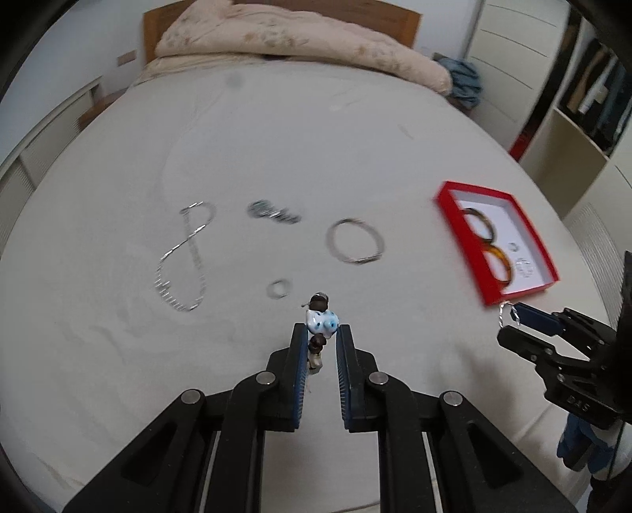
the blue cloth at pixel column 466, row 83 camera range: 108.3 cm
distance camera to the spot at column 245, row 387: 6.8 cm
the spot at column 229, row 238 range from camera: 27.2 cm
the spot at column 349, row 205-the white bed sheet at pixel column 276, row 138 closer to camera: the spot at column 349, row 205
